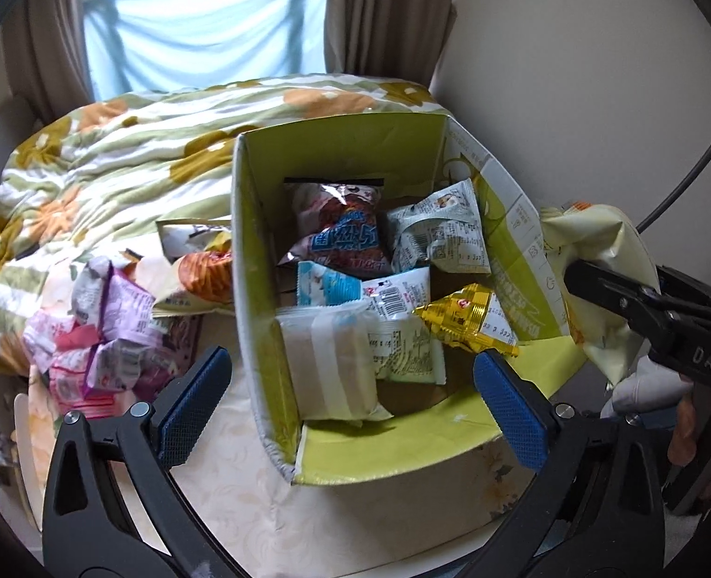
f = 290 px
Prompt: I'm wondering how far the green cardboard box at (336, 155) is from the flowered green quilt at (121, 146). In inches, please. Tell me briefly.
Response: About 33.6 inches apart.

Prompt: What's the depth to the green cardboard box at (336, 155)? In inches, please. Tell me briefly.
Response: Around 12.0 inches.

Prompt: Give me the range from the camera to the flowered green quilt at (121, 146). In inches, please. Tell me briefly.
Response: The flowered green quilt at (121, 146) sits about 24.1 inches away.

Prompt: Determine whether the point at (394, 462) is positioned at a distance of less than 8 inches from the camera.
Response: yes

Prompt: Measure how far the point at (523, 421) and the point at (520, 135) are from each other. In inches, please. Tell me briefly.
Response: They're about 39.7 inches apart.

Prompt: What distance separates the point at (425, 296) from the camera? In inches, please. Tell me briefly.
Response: Roughly 9.7 inches from the viewpoint.

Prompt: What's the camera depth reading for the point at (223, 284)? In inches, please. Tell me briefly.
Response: The camera is 9.8 inches from the point at (223, 284).

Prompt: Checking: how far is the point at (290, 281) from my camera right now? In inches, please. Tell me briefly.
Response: The camera is 12.1 inches from the point at (290, 281).

